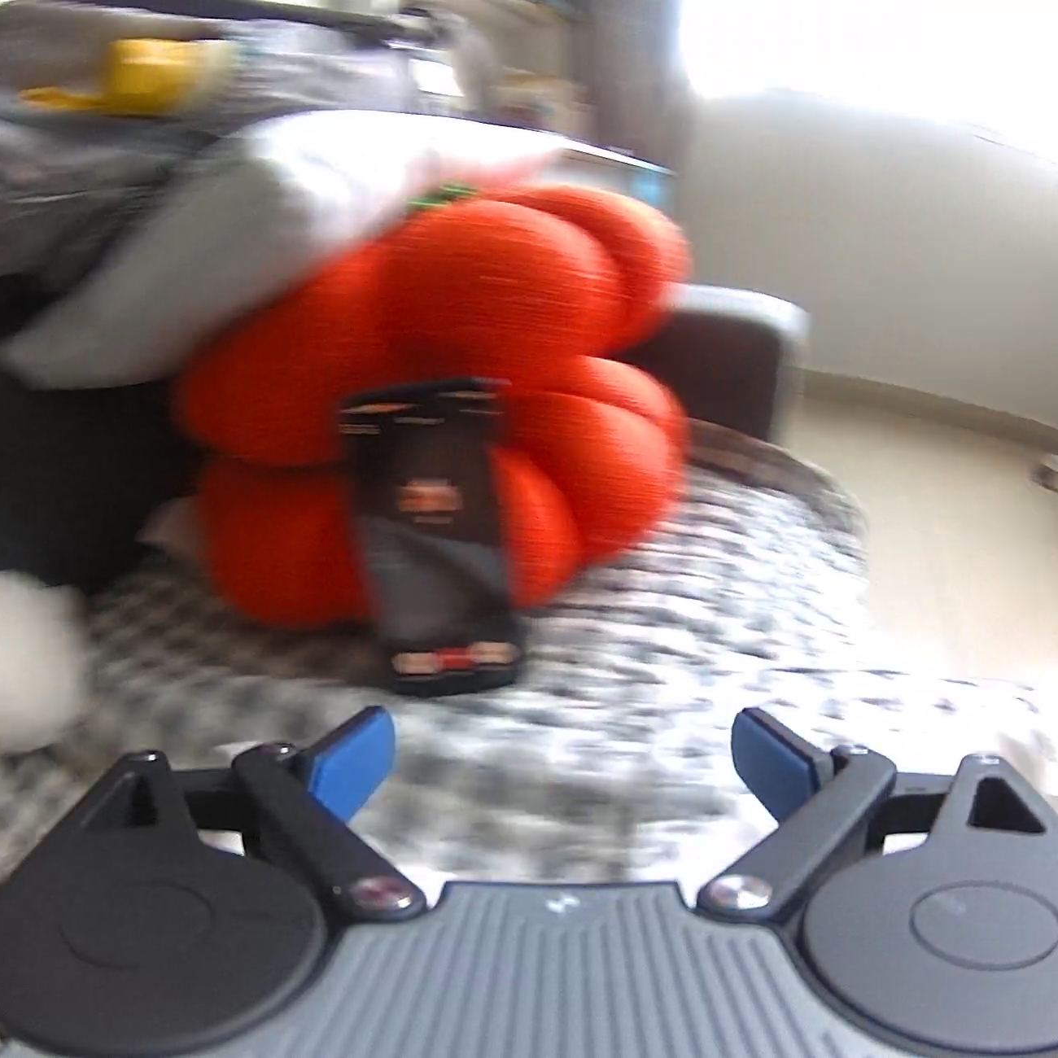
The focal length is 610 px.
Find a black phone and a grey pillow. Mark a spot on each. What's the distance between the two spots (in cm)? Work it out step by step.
Black phone: pixel (440, 538), depth ≈ 28.9 cm
Grey pillow: pixel (245, 237), depth ≈ 22.3 cm
Difference across the image ≈ 16.4 cm
Depth difference = 28.9 - 22.3 = 6.6 cm
Total distance = √(difference across the image² + depth difference²) = √(16.4² + 6.6²) = 17.7 cm
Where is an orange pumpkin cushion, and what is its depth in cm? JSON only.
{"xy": [448, 366], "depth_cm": 28.0}
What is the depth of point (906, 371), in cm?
169.4
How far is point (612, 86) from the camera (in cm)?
139.0
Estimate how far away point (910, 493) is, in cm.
131.8
